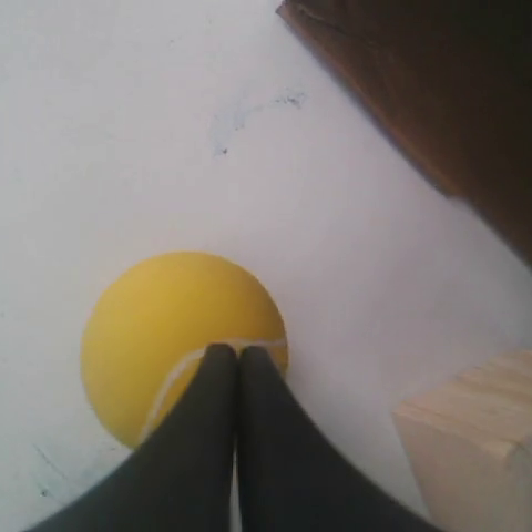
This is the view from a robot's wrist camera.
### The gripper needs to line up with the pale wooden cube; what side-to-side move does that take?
7.2 centimetres right, roughly.

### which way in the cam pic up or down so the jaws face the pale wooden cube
Shift down, then it points at the pale wooden cube.

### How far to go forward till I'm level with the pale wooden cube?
2.0 centimetres ahead.

